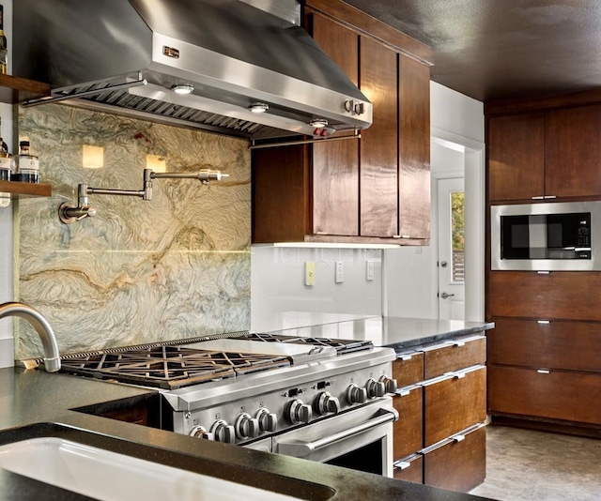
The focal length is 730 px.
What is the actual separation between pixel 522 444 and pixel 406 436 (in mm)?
2017

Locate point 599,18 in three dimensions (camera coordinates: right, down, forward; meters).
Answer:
(1.39, -1.08, 3.39)

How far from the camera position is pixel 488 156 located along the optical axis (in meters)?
5.28

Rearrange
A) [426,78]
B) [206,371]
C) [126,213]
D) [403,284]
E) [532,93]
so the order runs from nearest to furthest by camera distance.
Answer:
1. [206,371]
2. [126,213]
3. [426,78]
4. [532,93]
5. [403,284]

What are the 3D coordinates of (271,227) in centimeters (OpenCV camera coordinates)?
(-12, -10, 315)

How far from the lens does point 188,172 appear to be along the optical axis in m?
2.90

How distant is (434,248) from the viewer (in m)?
6.52

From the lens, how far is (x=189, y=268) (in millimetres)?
2902

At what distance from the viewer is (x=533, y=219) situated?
5.09 metres

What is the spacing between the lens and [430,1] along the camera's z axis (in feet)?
10.3

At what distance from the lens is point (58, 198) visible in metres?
2.42

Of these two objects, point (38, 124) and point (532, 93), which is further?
point (532, 93)

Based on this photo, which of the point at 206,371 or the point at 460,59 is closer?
the point at 206,371

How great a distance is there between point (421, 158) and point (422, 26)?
2.27ft

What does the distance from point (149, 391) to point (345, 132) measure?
1.73 metres

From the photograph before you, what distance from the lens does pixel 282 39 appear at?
2637 mm

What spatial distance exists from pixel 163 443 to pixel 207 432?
27.2 inches

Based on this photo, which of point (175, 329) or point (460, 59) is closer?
point (175, 329)

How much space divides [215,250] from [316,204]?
1.54 ft

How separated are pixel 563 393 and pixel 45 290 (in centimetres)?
375

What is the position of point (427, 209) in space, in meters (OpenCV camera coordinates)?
(0.69, -0.22, 3.91)

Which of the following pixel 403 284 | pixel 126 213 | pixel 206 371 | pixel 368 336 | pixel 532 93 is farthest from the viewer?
pixel 403 284

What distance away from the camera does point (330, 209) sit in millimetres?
3158
